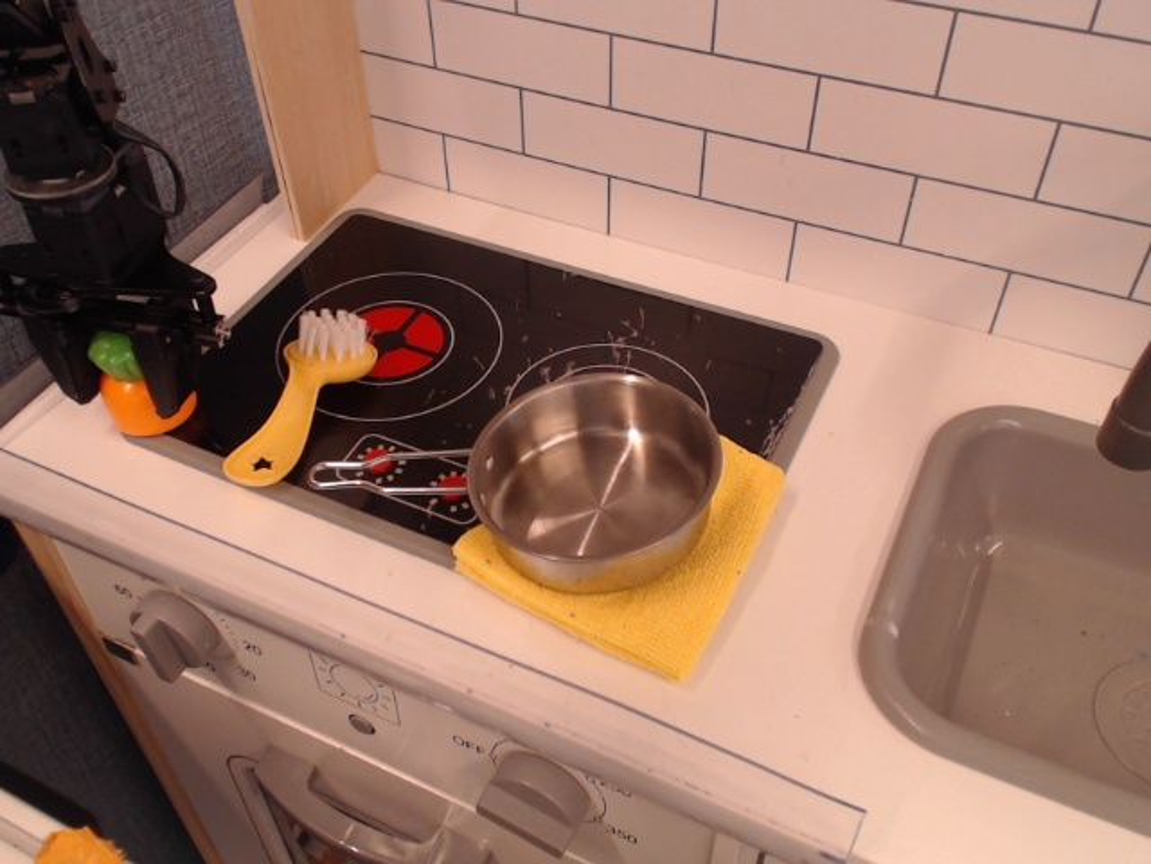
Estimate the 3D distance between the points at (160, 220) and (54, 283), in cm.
5.0
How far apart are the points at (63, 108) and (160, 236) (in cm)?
7.9
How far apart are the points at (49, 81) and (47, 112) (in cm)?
1.1
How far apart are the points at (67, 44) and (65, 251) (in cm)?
8.3
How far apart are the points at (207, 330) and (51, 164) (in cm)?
8.3
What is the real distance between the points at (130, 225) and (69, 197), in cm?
3.9
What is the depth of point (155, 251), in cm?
44.7
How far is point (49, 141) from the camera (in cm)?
39.0
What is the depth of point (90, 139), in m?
0.407
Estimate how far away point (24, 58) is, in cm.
39.9
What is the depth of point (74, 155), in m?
0.395
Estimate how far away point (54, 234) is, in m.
0.416
